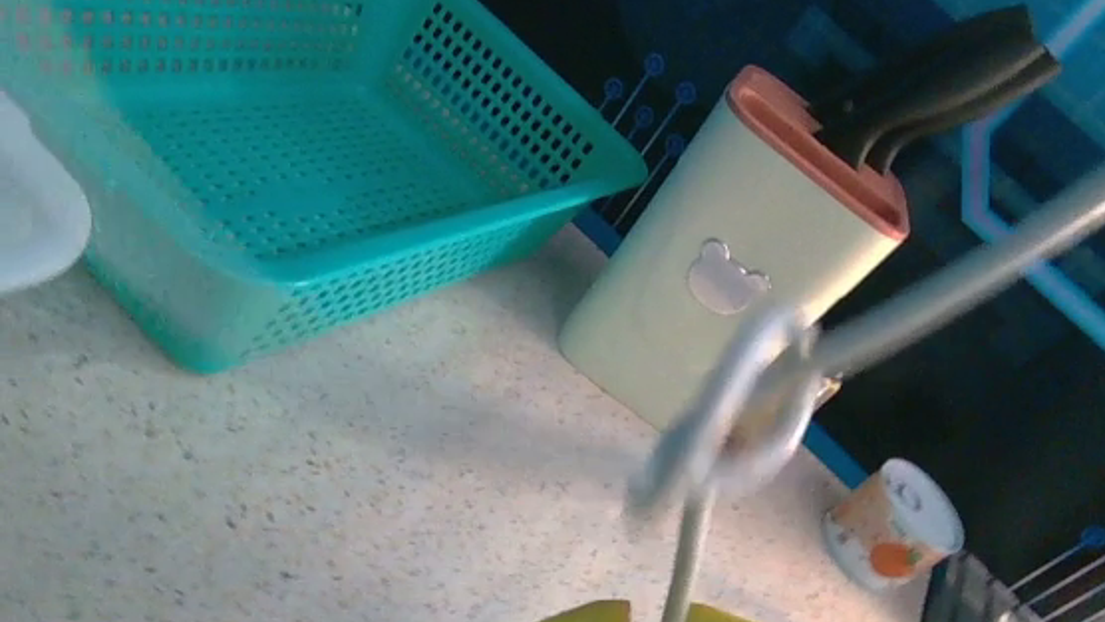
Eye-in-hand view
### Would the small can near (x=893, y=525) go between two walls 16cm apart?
Yes

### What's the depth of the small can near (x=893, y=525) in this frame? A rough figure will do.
51cm

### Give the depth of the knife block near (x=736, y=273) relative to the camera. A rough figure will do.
45cm

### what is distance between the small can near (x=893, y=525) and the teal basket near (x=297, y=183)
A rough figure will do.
44cm

